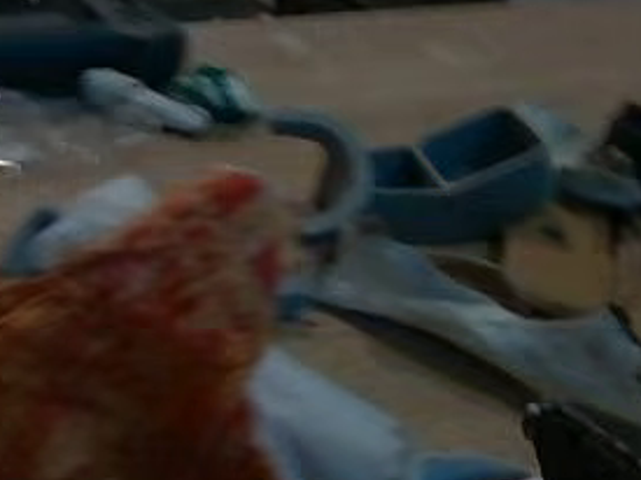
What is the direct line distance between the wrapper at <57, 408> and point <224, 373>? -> around 1.5 in
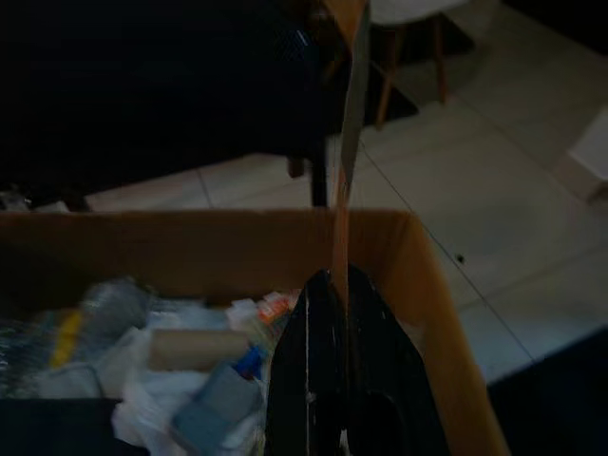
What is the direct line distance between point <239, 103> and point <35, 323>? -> around 12.7 in
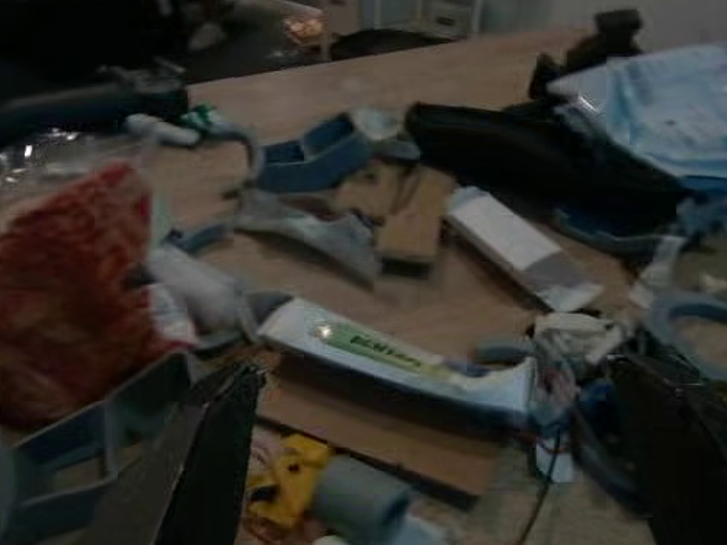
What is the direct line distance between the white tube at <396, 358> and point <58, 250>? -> around 6.2 in
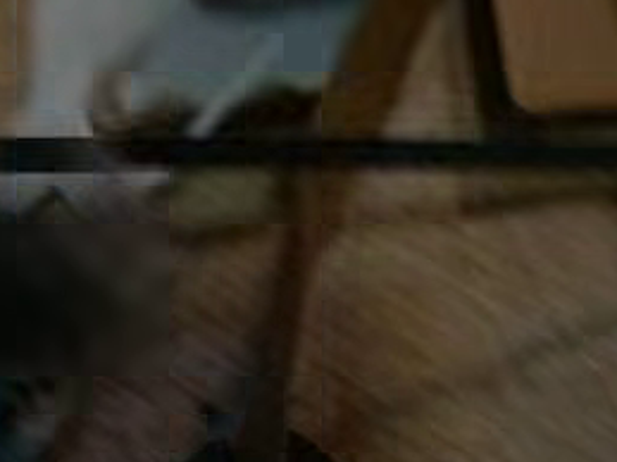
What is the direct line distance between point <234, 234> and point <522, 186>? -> around 1.7 in
